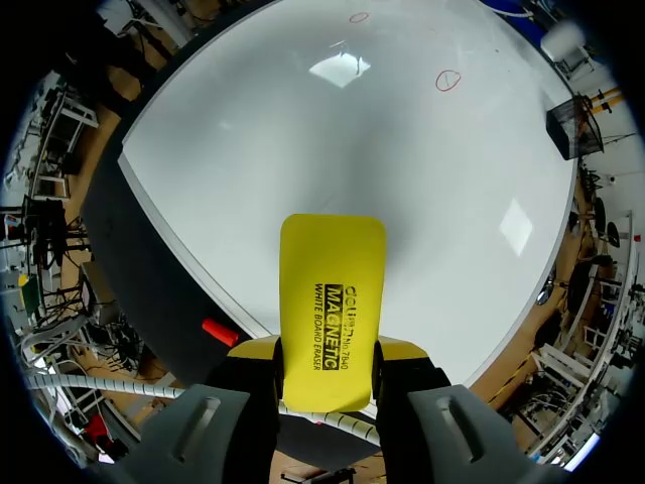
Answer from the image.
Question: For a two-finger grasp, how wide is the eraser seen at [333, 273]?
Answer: 4.3 cm.

